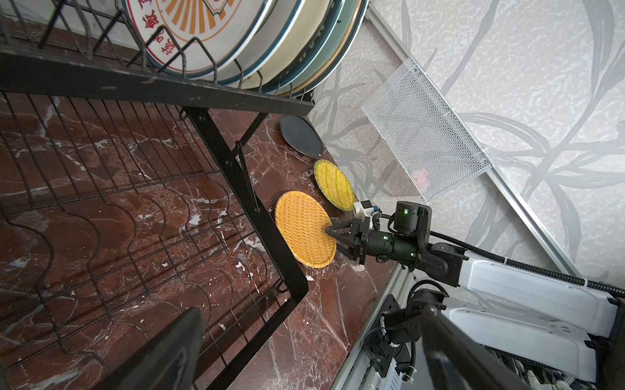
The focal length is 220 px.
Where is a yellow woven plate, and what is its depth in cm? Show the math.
Position in the image: (302, 220)
Endpoints: (286, 192), (327, 264)
Span in the image = sqrt((327 - 286)^2 + (264 - 192)^2) = 83 px
True span: about 18.2 cm
Depth = focal length * true span / span in the image = 220 * 18.2 / 83 = 48.2 cm
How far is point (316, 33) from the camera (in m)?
0.179
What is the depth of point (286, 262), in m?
0.377
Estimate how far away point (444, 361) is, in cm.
7.8
